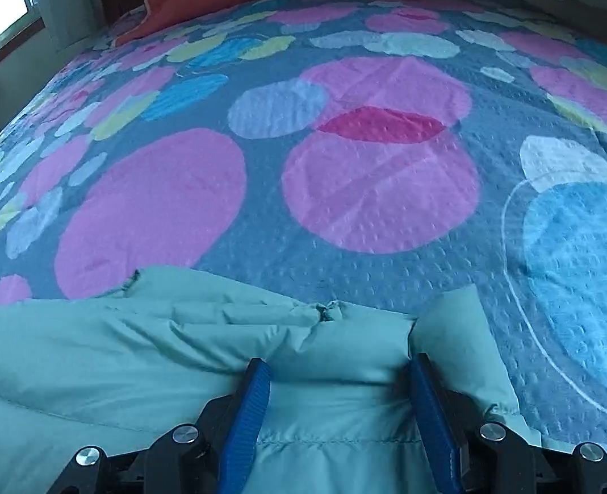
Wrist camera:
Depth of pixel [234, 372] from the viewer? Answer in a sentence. In this image, the depth of pixel [234, 372] is roughly 125 mm.
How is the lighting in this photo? Rather dim, with a bluish tint.
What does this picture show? It shows a two-fingered gripper at some teal fabric, with a colourful spotted bedcover spread out behind it.
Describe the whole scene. A gripper with two blue fingers is at the bottom of the view, at a teal piece of padded fabric. Behind it spreads a blue cover patterned with round spots in pink, light blue, white and yellow-green. Something orange-red lies at the far end, and part of a window shows in the top left corner.
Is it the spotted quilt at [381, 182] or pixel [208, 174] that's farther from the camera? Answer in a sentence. Looking at the spotted quilt at [381, 182] and pixel [208, 174], the one further back is pixel [208, 174].
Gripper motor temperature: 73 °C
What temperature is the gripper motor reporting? The gripper motor is reporting 73 °C.
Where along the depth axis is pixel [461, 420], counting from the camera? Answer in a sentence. As far as I can tell, pixel [461, 420] is 72 mm from the camera.
